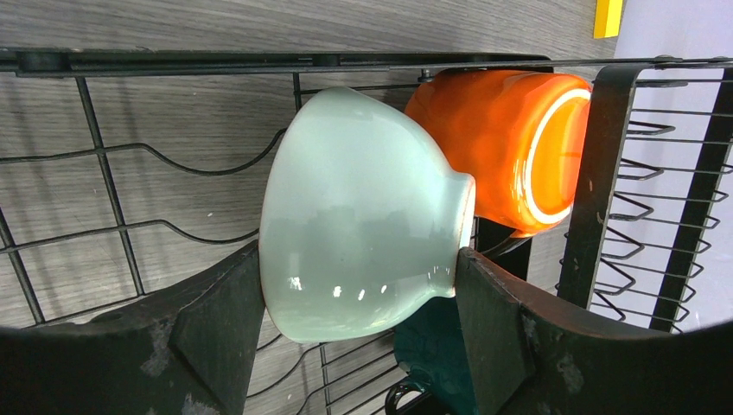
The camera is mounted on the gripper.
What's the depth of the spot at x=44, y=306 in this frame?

175 millimetres.

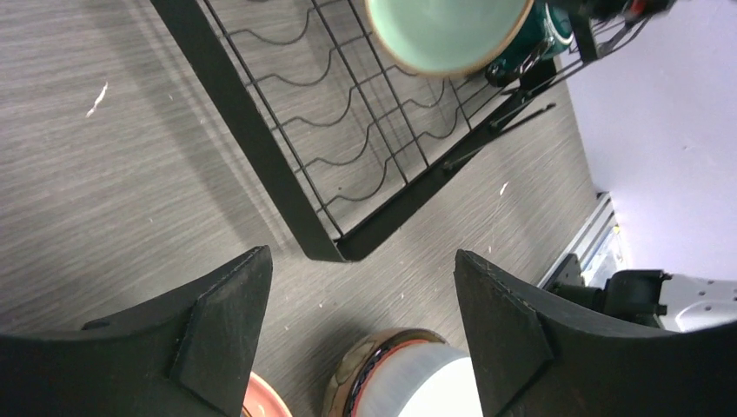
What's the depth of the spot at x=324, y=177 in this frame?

321 millimetres.

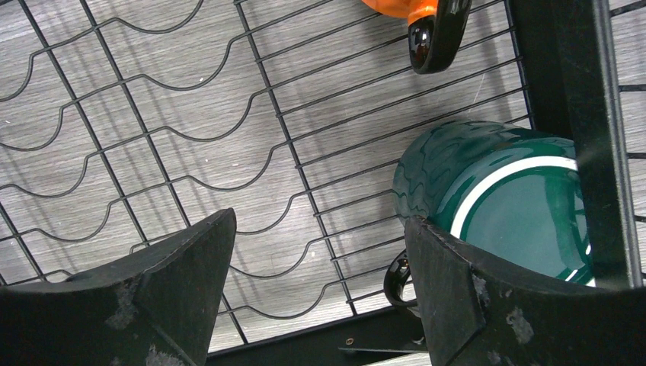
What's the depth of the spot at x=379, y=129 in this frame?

215 millimetres.

